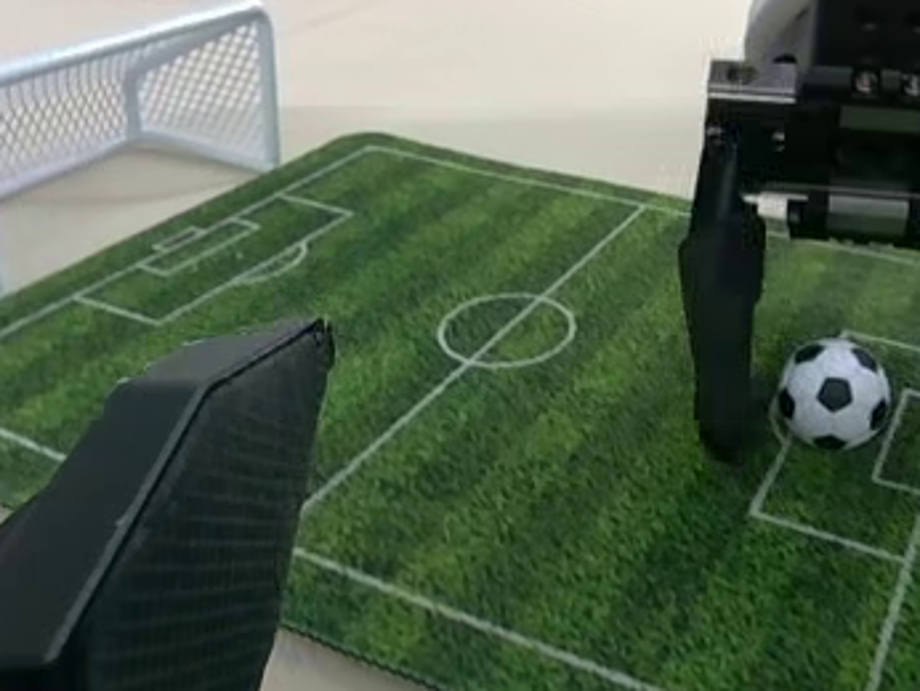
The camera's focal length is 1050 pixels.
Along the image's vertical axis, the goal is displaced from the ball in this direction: up.
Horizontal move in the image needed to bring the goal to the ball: right.
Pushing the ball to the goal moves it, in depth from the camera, farther
